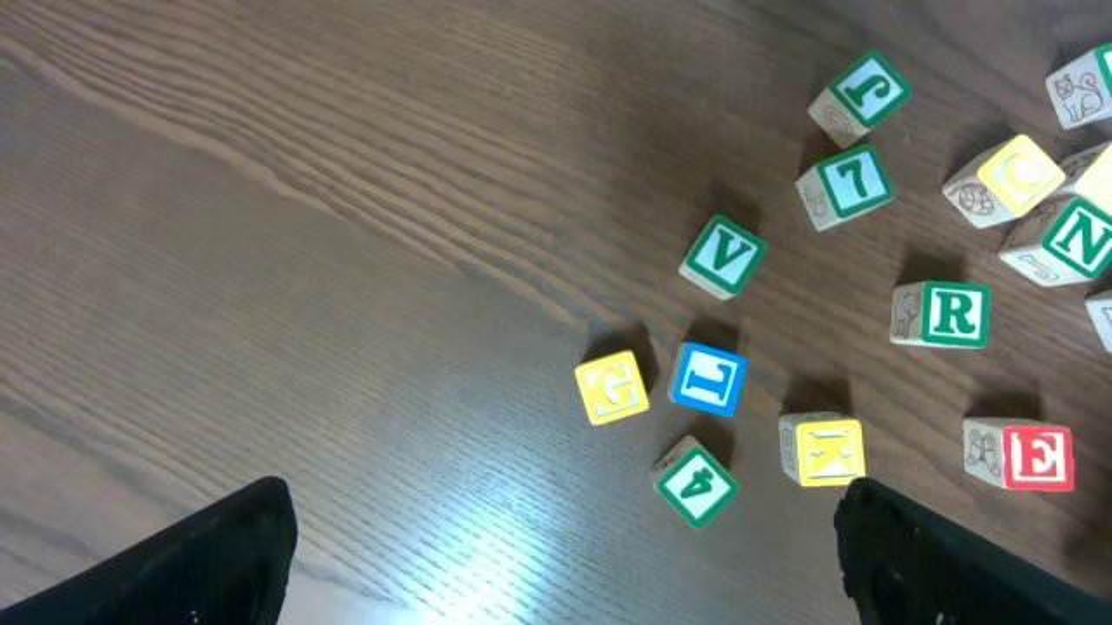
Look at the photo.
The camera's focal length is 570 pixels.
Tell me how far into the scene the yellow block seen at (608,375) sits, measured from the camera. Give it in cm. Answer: 27.6cm
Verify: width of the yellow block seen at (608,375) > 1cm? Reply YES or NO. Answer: YES
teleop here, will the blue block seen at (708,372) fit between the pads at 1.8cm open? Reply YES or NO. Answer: NO
